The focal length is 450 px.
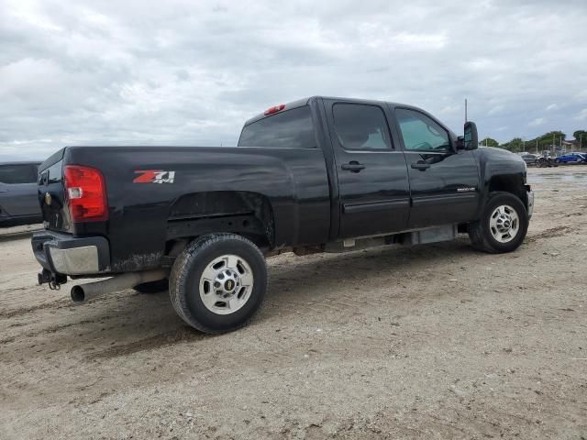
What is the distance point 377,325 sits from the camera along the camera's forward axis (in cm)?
350

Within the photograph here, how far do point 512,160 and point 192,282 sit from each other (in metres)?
4.56

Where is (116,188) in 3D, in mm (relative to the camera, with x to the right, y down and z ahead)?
(-1236, -222, 3129)

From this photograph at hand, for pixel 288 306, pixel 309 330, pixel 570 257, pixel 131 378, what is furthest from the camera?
pixel 570 257

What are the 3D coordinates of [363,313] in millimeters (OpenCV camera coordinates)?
(600, 796, 3820)

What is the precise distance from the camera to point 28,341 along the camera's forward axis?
3.64 meters

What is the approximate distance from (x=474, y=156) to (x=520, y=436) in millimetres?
4007

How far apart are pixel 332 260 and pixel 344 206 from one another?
6.62ft

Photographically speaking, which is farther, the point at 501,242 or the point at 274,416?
the point at 501,242

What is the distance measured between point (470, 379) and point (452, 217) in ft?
9.49

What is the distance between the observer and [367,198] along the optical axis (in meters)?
4.35

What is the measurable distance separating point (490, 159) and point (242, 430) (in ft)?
15.3

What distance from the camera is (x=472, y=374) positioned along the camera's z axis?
2633 millimetres

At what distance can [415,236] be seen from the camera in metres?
5.15

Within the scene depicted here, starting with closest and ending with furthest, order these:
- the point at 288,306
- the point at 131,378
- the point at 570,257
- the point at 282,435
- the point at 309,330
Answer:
the point at 282,435 → the point at 131,378 → the point at 309,330 → the point at 288,306 → the point at 570,257

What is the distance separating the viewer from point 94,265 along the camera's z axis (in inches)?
122

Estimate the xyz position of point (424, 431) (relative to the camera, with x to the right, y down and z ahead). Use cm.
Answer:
(62, 101, 213)

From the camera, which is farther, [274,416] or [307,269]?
[307,269]

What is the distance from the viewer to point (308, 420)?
2.26 metres

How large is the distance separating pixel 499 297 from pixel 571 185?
15.2m

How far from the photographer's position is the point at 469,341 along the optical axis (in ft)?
10.2

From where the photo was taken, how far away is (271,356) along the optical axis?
3.06m

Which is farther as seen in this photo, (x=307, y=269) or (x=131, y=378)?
(x=307, y=269)
